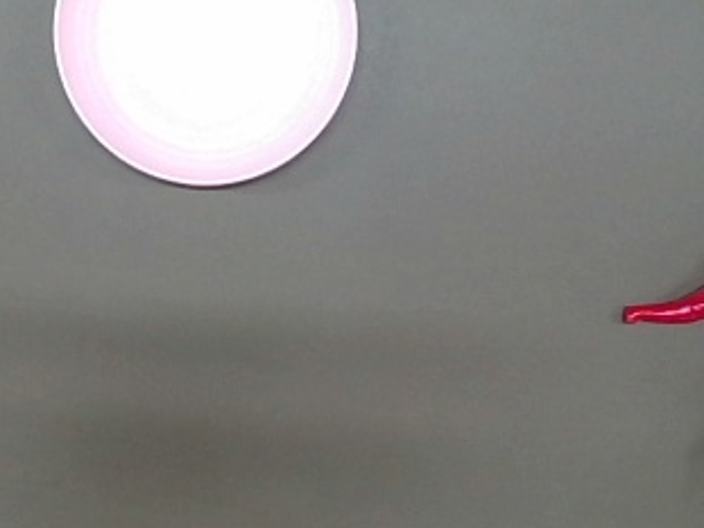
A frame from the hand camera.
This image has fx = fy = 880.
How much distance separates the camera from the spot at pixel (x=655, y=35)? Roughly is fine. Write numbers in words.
Six hundred thirteen millimetres
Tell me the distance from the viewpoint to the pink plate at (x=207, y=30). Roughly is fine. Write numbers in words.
Five hundred seventy millimetres
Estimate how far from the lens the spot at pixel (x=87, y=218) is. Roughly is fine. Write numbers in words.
Five hundred eighty-eight millimetres
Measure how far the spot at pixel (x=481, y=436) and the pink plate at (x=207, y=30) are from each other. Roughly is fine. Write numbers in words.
Three hundred thirty-nine millimetres
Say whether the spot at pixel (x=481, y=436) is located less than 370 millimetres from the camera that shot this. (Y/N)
N
